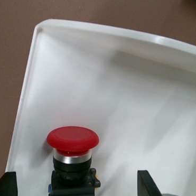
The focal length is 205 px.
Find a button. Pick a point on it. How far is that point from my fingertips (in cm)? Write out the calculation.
Where the fingertips would meet: pixel (77, 174), depth ≈ 16.4 cm
Button: pixel (72, 140), depth ≈ 14.4 cm
Ahead = object depth - fingertip depth = 14.4 - 16.4 = -2.0 cm
Right of the fingertips ≈ -0.2 cm
Down from the fingertips ≈ -3.1 cm
Straight-line distance = √(ahead² + right² + down²) = √((-2.0)² + (-0.2)² + (-3.1)²) = 3.7 cm
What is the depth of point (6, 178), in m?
0.136
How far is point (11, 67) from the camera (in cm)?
29.7
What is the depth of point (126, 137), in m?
0.179
